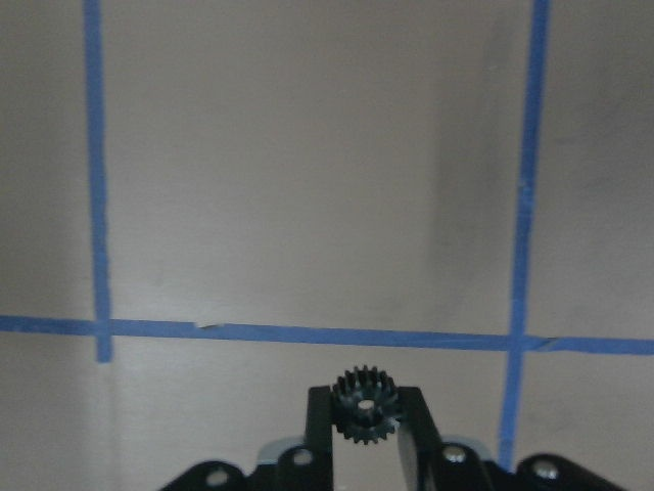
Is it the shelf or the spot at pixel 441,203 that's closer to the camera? Not in frame.
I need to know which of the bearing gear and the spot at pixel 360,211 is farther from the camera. The spot at pixel 360,211.
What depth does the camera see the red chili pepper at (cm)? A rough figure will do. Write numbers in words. No red chili pepper in this image.
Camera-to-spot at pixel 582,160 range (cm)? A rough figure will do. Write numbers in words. Twenty-seven centimetres.
